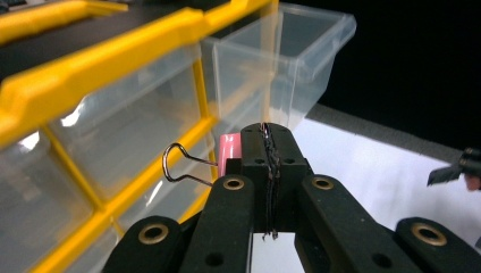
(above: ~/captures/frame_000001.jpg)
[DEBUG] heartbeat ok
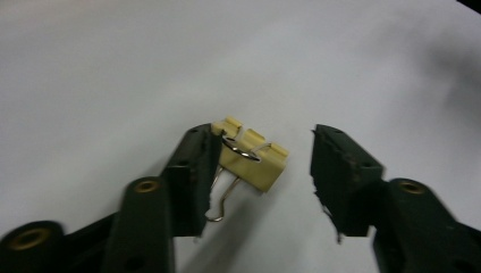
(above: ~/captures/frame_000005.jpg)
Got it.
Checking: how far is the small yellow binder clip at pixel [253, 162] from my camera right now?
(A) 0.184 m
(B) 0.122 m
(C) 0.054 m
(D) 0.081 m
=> B
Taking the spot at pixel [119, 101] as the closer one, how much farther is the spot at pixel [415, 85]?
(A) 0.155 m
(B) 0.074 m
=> B
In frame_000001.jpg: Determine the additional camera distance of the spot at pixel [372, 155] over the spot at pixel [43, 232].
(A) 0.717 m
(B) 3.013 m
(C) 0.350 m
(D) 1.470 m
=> C
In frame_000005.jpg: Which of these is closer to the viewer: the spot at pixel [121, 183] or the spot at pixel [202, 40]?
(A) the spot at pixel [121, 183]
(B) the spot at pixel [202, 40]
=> A
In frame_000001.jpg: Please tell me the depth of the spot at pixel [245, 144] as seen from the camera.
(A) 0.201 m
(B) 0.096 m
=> B
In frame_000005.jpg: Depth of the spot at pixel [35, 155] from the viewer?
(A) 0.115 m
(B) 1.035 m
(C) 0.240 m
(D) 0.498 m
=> A
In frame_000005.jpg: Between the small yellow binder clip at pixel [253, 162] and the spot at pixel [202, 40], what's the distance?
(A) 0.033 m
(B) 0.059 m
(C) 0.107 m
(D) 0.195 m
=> C
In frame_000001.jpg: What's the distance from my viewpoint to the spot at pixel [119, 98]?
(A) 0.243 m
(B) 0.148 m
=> B
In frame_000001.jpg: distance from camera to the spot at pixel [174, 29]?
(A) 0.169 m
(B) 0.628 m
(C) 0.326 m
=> A
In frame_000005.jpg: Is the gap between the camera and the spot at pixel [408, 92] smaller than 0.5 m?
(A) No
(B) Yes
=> B
